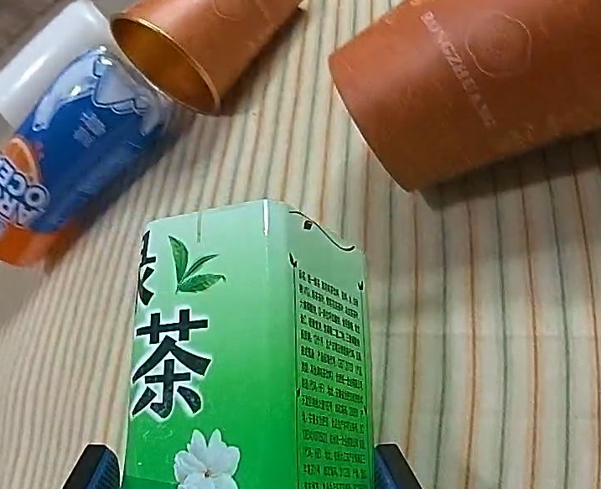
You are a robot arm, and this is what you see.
Depth estimate for the spot at pixel (153, 439), please. Measure in cm. -> approx. 8.8 centimeters
What's the depth to the spot at pixel (394, 306)? Measure in cm. -> approx. 16.0 centimeters
How far does the camera sit from the spot at pixel (12, 353)? Measure in cm. -> approx. 26.1 centimeters
